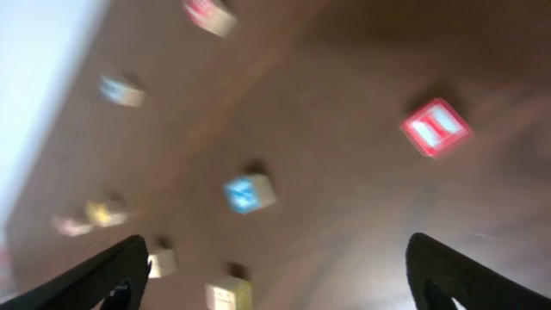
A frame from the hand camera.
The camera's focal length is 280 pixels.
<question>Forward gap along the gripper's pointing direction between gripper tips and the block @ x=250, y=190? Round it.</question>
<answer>0.16 m</answer>
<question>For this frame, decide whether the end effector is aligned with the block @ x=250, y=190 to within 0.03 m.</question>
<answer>no</answer>
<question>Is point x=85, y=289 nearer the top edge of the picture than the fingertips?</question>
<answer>no</answer>
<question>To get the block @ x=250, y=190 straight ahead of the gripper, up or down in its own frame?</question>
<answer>down</answer>
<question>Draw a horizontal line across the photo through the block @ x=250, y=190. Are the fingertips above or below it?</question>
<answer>below</answer>
